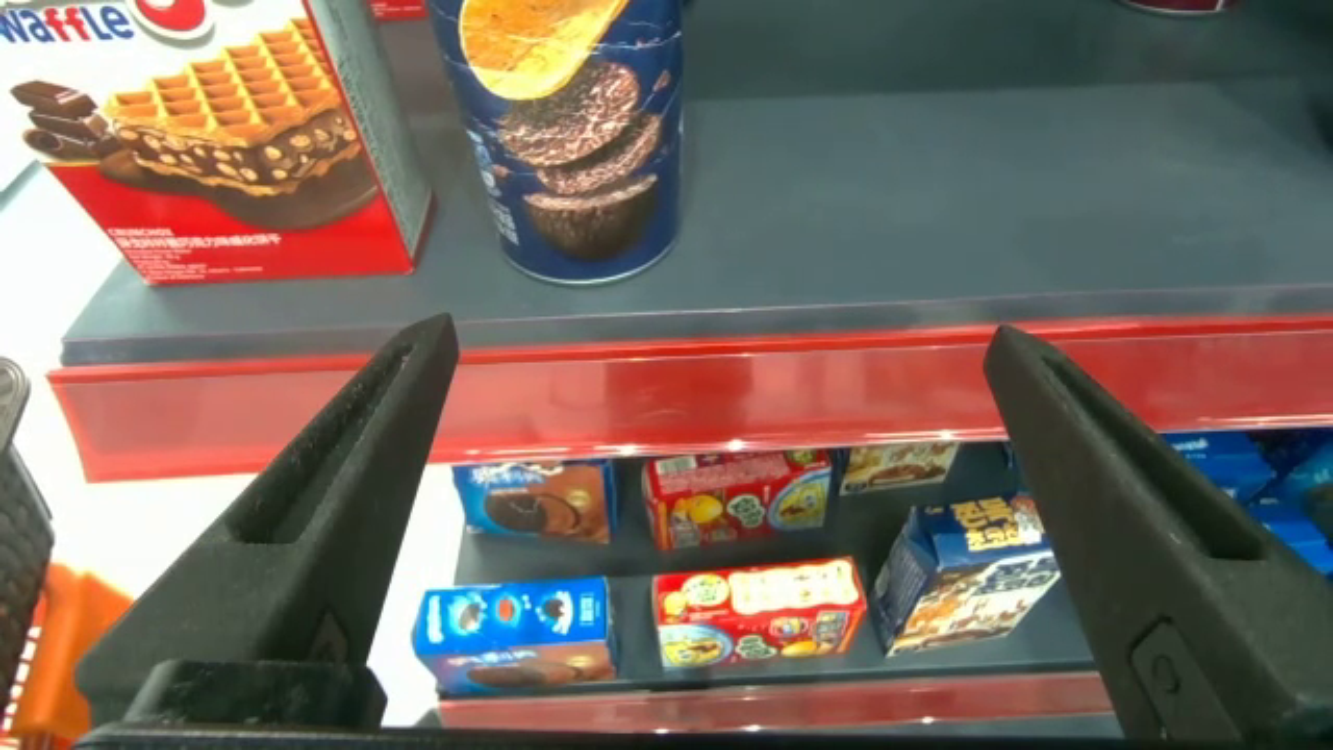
Is the red shelf lip closer to the image's right edge than to its left edge? Answer: yes
For a person standing where the camera is and facing the same way, which hand, left or right, is farther from the red shelf lip? Answer: left
